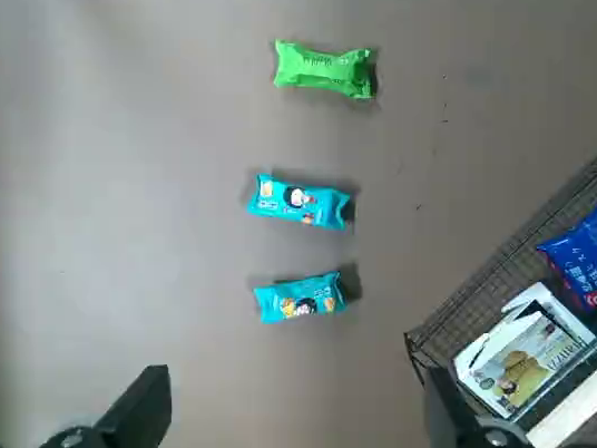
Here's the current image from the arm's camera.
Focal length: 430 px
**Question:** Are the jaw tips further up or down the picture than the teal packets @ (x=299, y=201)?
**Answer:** down

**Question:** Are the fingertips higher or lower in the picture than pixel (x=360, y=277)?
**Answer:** lower

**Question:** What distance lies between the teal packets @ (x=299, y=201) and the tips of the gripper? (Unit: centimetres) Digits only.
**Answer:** 41.5

